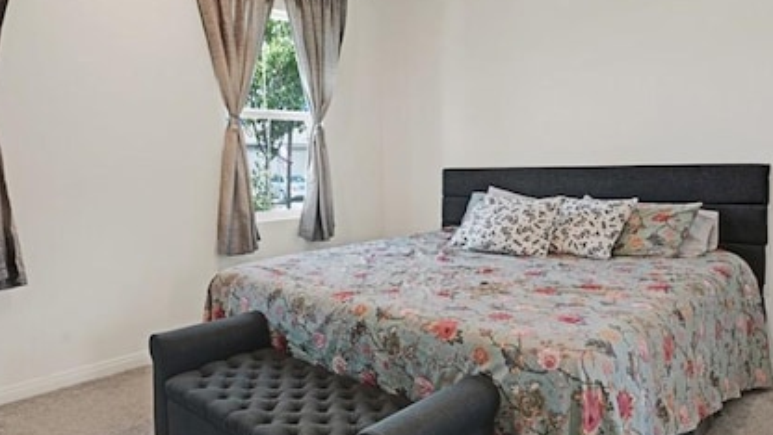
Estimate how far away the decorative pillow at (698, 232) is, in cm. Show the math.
Opposite edges: (699, 210), (699, 256)
Physical size ≈ 24.7 cm
Size in the image = 256 − 210 = 46 px
Focal length ≈ 580 px
Depth = focal length × physical size / size in the image = 580 × 24.7 / 46 = 311.4 cm
